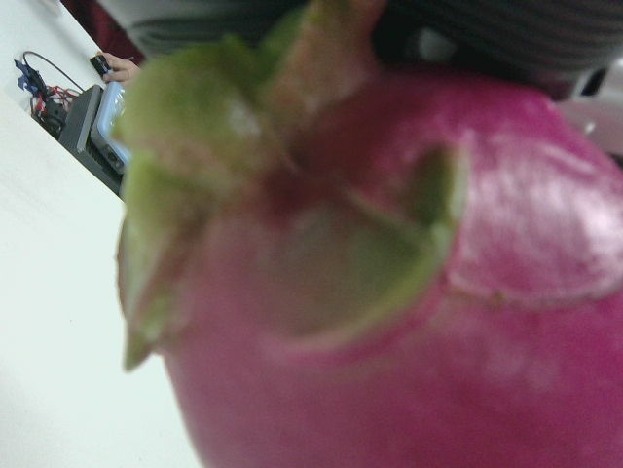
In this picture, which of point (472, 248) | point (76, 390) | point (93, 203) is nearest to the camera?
point (472, 248)

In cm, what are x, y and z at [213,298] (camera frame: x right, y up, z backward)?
(-1.7, -1.1, -7.6)

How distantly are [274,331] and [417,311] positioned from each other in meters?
0.02

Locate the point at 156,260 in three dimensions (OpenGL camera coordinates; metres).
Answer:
(-0.027, -0.005, -0.079)

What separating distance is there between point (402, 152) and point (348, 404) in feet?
0.13

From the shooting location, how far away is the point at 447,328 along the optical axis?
6.7 cm

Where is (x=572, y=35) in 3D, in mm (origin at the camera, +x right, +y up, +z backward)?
(36, 27, -62)

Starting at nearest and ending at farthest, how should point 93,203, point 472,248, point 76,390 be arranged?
point 472,248 < point 76,390 < point 93,203

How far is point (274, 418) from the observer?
0.245ft

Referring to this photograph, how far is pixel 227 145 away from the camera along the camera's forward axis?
2.85 inches

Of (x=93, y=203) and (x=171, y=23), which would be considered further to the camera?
(x=93, y=203)

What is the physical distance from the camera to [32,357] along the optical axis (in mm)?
312

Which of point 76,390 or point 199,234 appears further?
point 76,390

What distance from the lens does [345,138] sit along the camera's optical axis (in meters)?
0.07

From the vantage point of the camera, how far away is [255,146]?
0.07 meters

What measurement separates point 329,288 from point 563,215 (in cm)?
3.8

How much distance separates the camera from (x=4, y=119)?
16.41 inches

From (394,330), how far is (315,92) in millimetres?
39

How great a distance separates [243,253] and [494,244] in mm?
39

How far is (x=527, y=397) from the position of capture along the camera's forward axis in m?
0.07

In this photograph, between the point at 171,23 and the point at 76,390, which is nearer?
the point at 171,23

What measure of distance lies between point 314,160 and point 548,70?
0.04 m

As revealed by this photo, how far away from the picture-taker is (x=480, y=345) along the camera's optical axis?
6.7 centimetres
